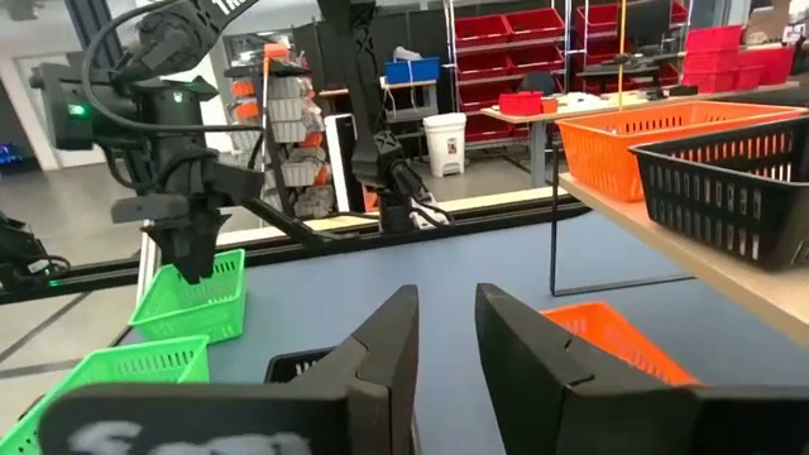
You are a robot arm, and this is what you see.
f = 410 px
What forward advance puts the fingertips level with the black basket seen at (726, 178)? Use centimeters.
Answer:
Roughly 10.0 centimeters ahead of the tips.
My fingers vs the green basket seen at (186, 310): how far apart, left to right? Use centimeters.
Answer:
That's 23.1 centimeters to the left.
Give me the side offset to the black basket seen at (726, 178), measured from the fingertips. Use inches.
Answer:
Approximately 5.8 inches to the right.
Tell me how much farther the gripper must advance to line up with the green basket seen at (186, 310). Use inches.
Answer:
10.1 inches ahead.
